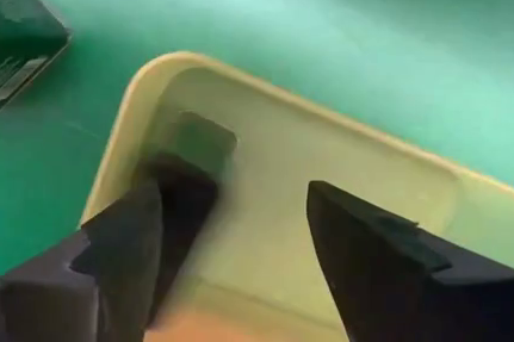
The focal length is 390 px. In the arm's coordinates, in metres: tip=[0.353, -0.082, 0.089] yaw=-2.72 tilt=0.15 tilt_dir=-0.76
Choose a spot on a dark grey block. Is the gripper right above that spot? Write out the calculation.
Dark grey block: pixel (194, 156)
Spot straight below the gripper: (231, 125)
Gap right in the picture ~ -0.019 m
Gap up in the picture ~ -0.017 m
Picture right, in the arm's axes = (cos(yaw), sin(yaw)) = (cos(-2.72), sin(-2.72)) = (-0.912, -0.409)
Picture up, in the arm's axes = (-sin(yaw), cos(yaw)) = (0.409, -0.912)
Move = gap right * picture right + gap up * picture up = -0.019 * (-0.912, -0.409) + (-0.017) * (0.409, -0.912) = (0.010, 0.023) m
New position = tip + move = (0.353, -0.082) + (0.010, 0.023) = (0.363, -0.059) m
Distance to move = sqrt(0.010**2 + 0.023**2) = 0.025 m
Lined up (within 0.02 m)? 0.025 >= 0.02, so no
